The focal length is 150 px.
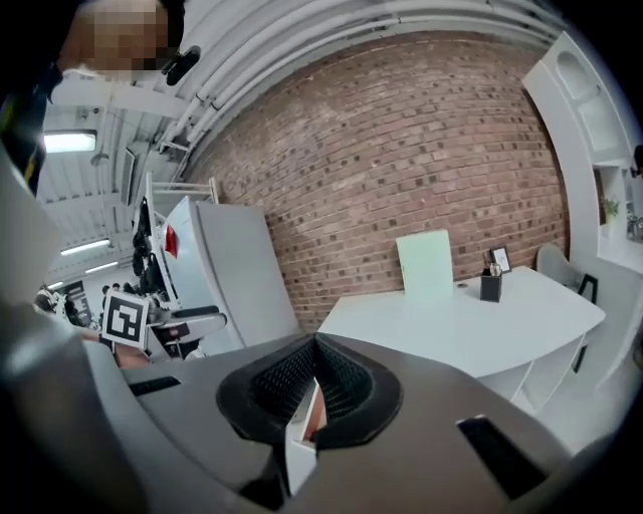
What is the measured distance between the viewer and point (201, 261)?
563 mm

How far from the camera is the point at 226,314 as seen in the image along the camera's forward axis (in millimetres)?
627

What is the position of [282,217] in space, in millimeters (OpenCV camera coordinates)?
(-269, -295, 1045)

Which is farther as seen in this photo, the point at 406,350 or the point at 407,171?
the point at 407,171

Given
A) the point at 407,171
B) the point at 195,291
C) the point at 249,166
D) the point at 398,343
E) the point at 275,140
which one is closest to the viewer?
the point at 398,343

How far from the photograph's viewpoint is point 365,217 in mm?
843

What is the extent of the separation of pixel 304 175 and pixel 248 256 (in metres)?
0.618

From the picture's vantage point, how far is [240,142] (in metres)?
1.037

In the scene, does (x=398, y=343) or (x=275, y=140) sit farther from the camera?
(x=275, y=140)

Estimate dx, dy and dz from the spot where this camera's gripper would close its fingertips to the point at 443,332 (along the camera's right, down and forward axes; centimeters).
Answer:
(44.7, 21.2, 32.5)

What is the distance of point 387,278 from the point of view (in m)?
0.874

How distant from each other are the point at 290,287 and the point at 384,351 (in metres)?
1.131

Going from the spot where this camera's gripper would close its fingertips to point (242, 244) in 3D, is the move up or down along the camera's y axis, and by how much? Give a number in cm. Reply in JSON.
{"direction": "up", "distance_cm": 13.5}

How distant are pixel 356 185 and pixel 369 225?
0.244 m

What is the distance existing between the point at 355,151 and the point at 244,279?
3.137 feet

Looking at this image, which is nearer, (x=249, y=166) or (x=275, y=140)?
(x=275, y=140)

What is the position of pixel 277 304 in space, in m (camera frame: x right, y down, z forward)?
(-0.288, 0.307, 0.982)

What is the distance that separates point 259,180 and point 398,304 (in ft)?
4.089

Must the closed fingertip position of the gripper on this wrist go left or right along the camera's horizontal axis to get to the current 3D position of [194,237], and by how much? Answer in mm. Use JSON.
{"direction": "left", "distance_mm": 536}

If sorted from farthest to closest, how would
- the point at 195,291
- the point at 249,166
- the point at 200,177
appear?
the point at 200,177 → the point at 249,166 → the point at 195,291

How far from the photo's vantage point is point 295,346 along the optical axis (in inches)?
3.48

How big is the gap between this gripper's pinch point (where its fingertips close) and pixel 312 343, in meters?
0.010

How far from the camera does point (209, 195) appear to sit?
116.9cm

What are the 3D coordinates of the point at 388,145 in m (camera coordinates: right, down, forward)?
(0.373, -0.633, 0.693)

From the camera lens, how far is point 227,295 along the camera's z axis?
0.657 meters

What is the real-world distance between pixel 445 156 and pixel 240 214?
3.940ft

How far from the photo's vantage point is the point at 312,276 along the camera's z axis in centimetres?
106.5
